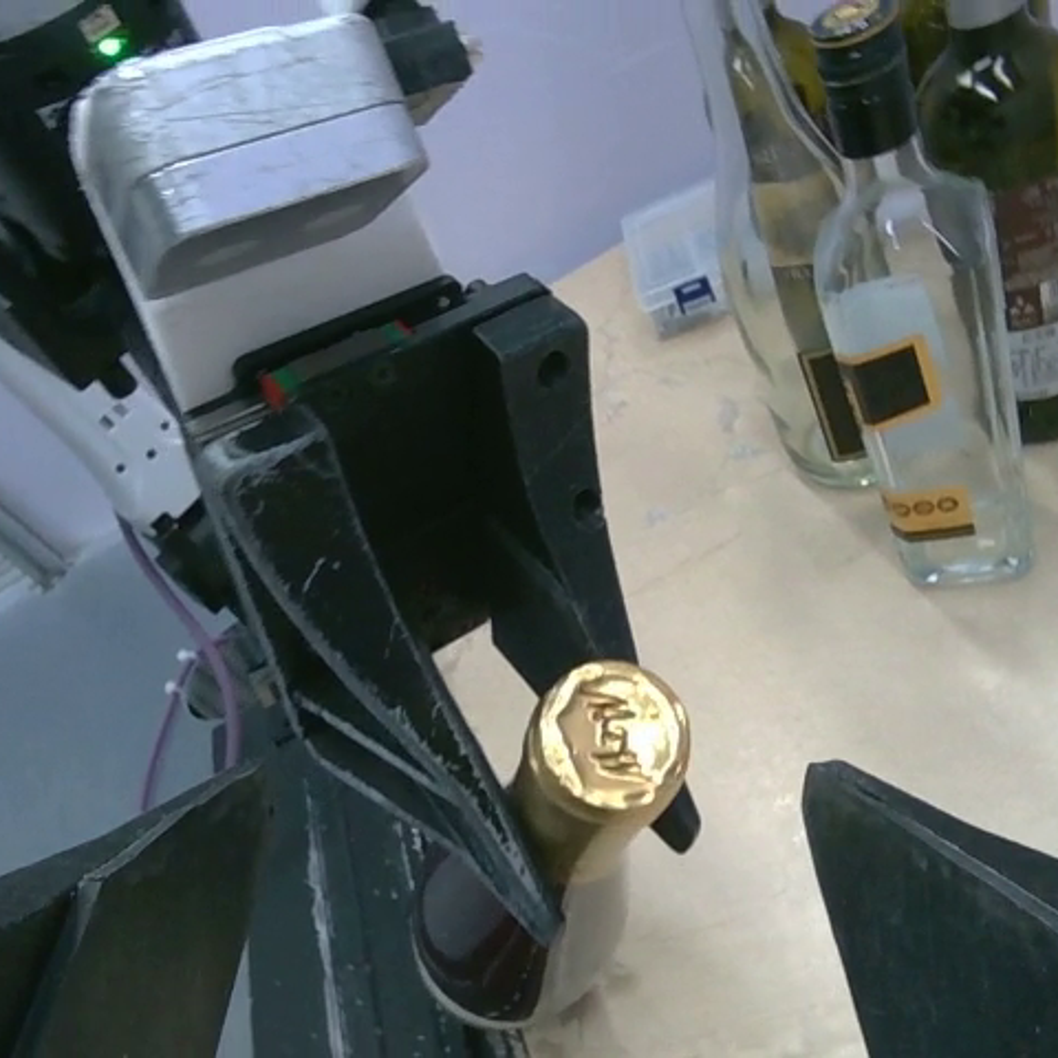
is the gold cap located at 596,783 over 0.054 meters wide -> no
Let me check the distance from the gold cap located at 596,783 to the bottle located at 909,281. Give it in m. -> 0.266
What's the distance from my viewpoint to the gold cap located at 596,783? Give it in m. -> 0.167
